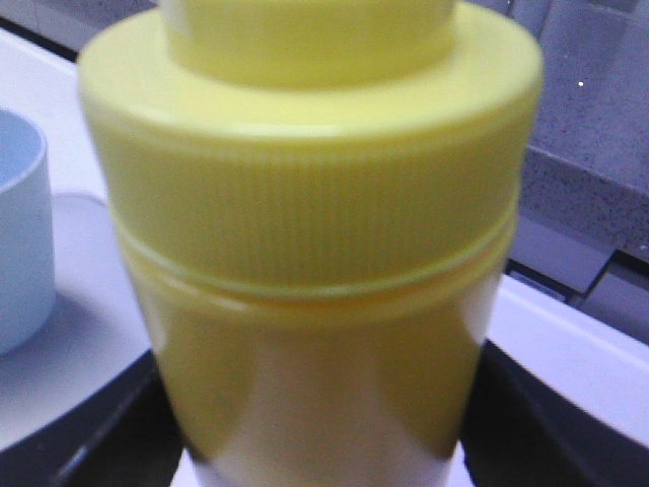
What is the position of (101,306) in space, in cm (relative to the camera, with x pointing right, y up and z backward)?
(-10.1, -3.4, -23.1)

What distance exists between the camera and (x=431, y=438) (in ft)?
0.24

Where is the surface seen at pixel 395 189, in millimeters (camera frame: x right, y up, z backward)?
(8, 4, -52)

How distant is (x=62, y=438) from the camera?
69mm

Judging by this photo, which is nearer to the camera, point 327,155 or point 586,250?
point 327,155

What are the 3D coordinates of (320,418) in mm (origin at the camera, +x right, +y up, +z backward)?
(0, -26, -70)

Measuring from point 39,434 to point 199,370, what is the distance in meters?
0.02

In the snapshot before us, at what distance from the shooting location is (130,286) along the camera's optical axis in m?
0.24

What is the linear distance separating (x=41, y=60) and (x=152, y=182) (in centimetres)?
55.1

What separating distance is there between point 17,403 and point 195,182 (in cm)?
18.5

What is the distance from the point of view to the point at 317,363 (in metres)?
0.06

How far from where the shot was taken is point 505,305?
330mm

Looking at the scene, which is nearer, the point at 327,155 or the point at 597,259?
the point at 327,155

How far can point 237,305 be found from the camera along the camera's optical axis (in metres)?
0.06

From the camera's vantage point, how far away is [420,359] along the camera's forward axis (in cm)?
6.9

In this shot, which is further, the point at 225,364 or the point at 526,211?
the point at 526,211

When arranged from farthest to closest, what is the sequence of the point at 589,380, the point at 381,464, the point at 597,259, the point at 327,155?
the point at 597,259 > the point at 589,380 > the point at 381,464 > the point at 327,155

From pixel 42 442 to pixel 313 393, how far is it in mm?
38

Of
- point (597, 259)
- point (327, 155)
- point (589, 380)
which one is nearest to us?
point (327, 155)

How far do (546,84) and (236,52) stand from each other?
402mm

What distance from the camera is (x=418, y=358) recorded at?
0.07 meters

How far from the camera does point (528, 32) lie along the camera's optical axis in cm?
52.7

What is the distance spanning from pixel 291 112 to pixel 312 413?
0.04m
